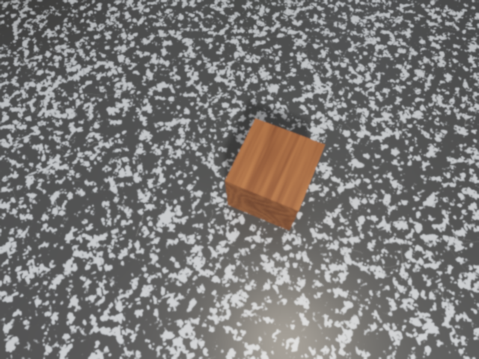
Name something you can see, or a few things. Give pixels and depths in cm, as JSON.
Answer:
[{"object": "block", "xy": [272, 173], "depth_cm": 22.3}]

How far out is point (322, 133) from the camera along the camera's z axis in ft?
0.933

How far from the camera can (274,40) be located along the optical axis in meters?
0.317

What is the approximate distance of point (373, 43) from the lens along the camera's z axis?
315 millimetres

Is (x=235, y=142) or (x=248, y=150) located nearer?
(x=248, y=150)

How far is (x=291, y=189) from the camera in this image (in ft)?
0.720

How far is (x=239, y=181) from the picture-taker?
222 mm

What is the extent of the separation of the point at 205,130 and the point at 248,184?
0.082 meters

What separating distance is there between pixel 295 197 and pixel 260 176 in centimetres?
2.3

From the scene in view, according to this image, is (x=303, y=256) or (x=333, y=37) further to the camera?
(x=333, y=37)

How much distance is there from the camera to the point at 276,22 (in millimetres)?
324

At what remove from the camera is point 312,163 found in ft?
0.740

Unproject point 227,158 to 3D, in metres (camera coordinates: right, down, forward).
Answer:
(-0.009, -0.016, 0.278)

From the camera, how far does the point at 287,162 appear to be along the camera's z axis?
226 millimetres

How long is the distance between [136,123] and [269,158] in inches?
4.65

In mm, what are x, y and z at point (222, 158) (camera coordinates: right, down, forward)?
(-12, -15, 277)

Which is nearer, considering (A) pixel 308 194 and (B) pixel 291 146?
(B) pixel 291 146

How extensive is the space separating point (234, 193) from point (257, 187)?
20 mm
